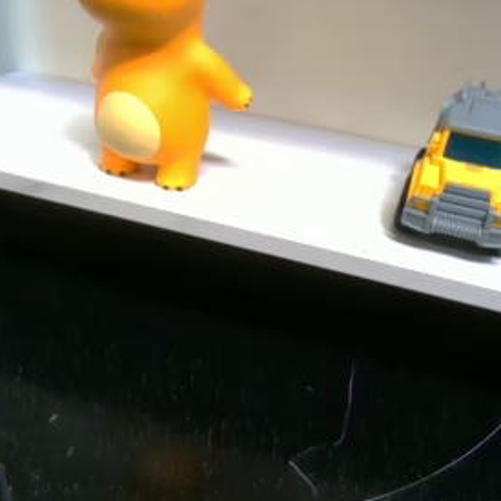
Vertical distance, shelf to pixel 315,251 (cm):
0.0
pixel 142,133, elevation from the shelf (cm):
3.3
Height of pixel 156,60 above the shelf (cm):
7.0
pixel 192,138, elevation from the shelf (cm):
3.1
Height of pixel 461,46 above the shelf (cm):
7.3
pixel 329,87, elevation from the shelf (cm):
3.0
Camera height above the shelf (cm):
14.5
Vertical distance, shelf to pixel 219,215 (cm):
0.0
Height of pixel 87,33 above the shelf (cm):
3.9
